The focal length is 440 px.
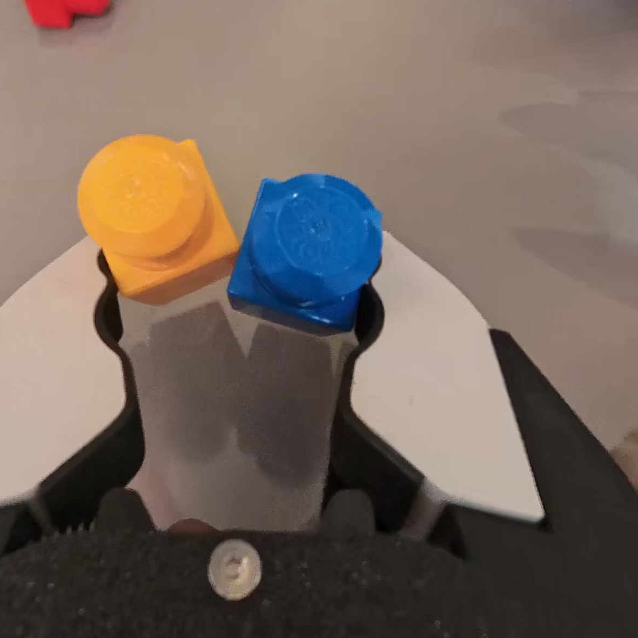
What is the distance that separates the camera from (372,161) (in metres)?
0.21

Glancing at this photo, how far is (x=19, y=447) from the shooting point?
6.2 centimetres

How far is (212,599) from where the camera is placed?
0.163 feet

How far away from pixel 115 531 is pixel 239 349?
5.15 inches

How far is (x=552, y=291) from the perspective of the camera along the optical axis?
0.700 ft

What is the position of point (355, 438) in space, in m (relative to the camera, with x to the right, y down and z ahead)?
(0.005, 0.018, 0.074)

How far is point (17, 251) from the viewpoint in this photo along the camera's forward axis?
17.5 centimetres

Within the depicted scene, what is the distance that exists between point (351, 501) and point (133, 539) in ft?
0.09

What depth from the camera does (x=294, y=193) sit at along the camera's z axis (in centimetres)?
8.7

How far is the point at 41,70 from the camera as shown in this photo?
0.628 feet

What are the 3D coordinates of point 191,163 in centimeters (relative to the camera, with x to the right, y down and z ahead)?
(-2.7, -3.4, 8.6)

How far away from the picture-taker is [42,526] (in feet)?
0.20

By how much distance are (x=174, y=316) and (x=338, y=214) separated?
117 millimetres

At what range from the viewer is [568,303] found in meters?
0.21

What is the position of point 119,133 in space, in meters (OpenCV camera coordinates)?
(-0.100, -0.093, 0.193)
